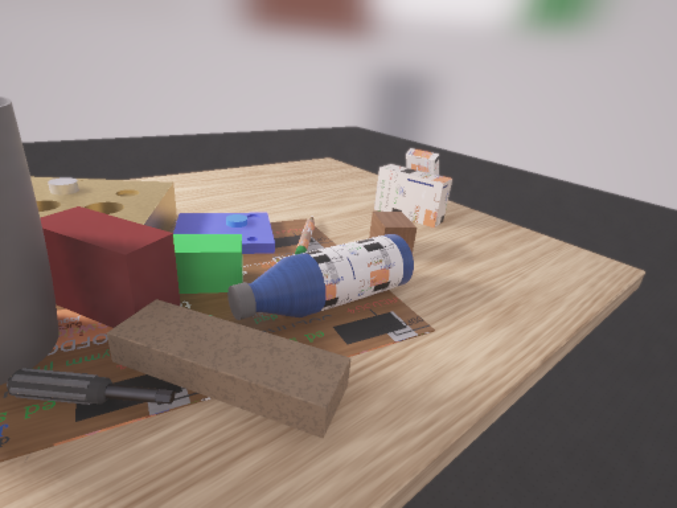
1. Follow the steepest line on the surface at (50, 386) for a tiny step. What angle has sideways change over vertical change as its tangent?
40°
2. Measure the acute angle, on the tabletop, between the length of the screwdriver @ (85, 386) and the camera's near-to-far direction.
90°
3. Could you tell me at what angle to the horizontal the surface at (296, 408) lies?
90°
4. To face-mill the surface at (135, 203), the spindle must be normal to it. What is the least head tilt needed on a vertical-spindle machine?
3°
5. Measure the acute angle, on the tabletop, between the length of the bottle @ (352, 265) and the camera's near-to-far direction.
52°
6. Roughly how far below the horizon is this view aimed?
26°
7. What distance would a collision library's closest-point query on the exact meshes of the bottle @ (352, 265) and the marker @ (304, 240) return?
64 mm
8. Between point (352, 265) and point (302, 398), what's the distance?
152 mm
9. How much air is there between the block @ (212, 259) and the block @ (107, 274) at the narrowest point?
10 mm
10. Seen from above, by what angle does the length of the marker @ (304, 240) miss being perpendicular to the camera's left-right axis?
1°
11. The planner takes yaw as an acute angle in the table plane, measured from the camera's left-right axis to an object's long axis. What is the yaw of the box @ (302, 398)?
19°
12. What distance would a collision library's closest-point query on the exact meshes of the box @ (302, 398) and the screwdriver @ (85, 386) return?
12 mm
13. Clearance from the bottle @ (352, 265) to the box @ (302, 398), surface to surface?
14 mm
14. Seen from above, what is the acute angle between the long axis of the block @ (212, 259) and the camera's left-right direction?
11°
